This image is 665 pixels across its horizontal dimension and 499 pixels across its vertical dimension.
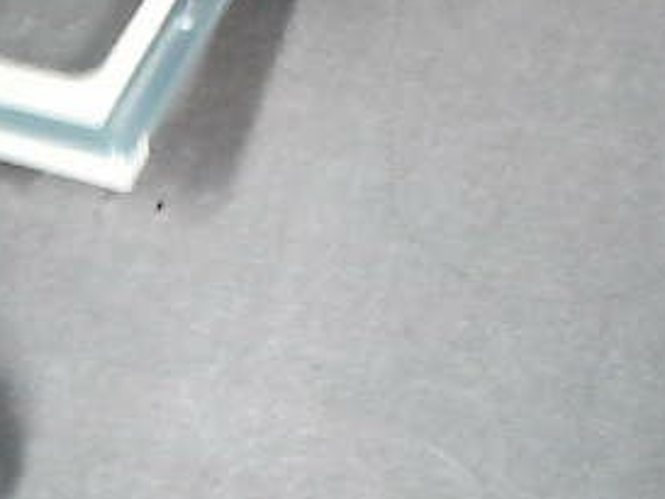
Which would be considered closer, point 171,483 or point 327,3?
point 171,483

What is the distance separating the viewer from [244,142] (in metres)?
0.498

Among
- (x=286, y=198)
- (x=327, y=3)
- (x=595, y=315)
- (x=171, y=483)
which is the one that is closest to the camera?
(x=171, y=483)

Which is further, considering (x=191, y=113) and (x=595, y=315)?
(x=191, y=113)

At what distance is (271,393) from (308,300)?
4.4 centimetres

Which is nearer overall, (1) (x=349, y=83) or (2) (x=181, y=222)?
(2) (x=181, y=222)

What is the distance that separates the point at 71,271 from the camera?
470mm

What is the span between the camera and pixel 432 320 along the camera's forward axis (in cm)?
45.5

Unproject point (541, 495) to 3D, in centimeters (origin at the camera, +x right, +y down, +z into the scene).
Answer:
(7.9, 9.3, 42.0)

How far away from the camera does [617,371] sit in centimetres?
44.3

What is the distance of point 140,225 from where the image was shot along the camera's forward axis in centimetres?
47.9

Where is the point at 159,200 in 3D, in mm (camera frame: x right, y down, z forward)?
(-76, -22, 485)

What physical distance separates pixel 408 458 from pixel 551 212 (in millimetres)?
124

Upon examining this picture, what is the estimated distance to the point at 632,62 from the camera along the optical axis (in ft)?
1.677

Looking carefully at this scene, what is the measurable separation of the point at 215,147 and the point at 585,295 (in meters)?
0.172

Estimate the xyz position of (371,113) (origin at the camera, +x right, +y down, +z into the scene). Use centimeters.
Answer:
(1.7, -6.0, 50.3)

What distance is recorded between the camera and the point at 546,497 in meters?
0.419

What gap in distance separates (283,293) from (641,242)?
14.7 cm

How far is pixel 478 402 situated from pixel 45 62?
0.851ft

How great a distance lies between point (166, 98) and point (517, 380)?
17.8 centimetres

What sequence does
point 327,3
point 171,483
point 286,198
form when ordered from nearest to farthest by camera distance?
1. point 171,483
2. point 286,198
3. point 327,3

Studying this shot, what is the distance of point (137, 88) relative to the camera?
1.427 feet

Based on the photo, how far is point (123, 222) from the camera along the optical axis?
480 millimetres
